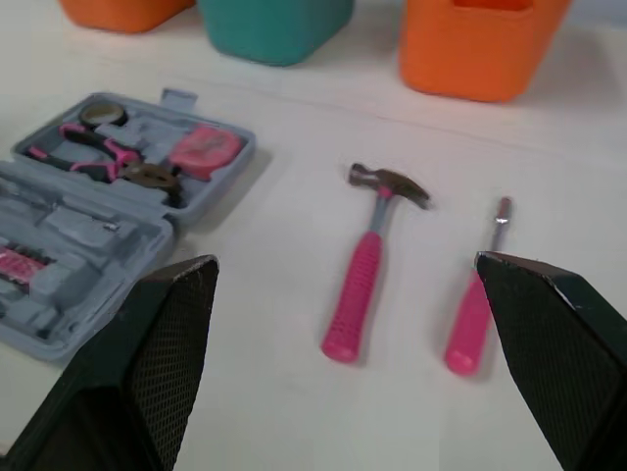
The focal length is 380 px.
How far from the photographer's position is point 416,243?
0.297 m

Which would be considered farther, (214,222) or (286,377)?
(214,222)

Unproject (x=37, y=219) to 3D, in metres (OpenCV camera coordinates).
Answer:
(-0.219, -0.015, 0.300)

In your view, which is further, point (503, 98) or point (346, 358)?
point (503, 98)

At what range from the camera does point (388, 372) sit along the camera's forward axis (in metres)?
0.232

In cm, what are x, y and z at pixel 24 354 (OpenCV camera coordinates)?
(-18.1, 7.3, 23.7)

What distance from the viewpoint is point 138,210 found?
29.6 cm

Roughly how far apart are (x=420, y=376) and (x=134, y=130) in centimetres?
34.8

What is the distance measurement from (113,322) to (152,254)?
220mm

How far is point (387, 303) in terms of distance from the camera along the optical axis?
26.3 cm

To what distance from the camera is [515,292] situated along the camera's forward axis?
0.084 metres

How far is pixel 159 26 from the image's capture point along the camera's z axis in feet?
1.948

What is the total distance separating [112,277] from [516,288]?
0.852 feet

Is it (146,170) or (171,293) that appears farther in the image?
(146,170)

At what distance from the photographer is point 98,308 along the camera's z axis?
0.791ft

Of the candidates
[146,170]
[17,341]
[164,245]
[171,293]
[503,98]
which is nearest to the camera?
[171,293]

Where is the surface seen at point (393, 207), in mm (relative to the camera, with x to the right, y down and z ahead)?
(67, -26, 323)

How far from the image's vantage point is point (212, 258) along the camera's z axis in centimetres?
10.0

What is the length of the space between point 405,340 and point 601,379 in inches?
7.51

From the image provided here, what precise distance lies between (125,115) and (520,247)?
40.0 cm

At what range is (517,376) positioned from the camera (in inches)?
3.24

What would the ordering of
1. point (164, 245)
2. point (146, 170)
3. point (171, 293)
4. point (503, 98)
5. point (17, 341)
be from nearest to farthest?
point (171, 293), point (17, 341), point (164, 245), point (146, 170), point (503, 98)

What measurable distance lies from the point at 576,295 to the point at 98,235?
0.298 m
